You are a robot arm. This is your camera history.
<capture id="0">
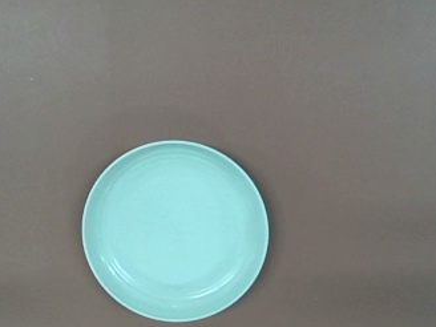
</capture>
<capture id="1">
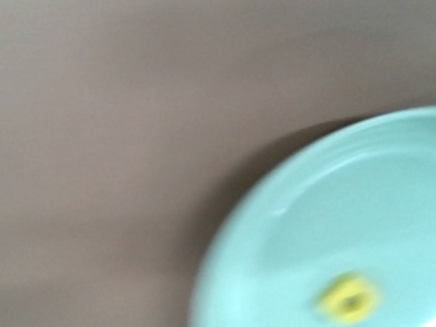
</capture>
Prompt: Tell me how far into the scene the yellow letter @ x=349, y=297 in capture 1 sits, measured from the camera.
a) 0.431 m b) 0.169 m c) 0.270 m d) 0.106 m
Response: c)

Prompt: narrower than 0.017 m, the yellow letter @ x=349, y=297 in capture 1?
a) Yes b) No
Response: b)

